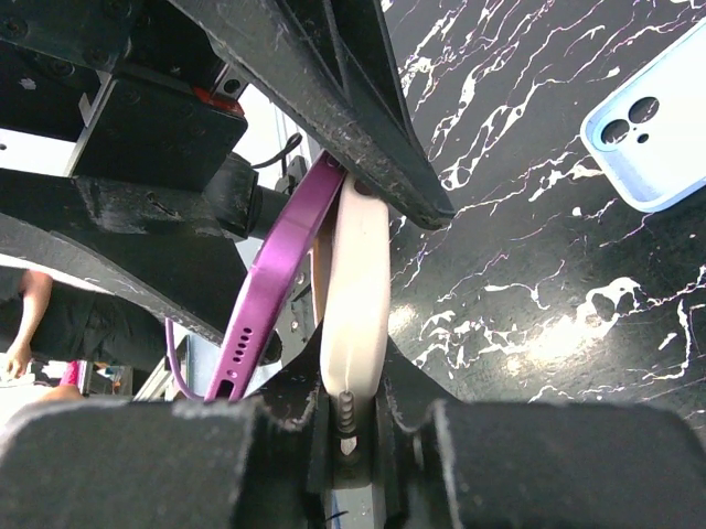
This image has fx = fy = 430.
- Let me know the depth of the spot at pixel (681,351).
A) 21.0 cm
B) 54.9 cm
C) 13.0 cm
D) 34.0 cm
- A
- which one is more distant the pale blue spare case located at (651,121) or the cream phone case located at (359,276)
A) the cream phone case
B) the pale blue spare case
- B
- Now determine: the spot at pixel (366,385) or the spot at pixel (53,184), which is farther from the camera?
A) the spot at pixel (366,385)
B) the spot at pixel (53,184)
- B
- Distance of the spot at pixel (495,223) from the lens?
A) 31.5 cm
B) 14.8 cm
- A
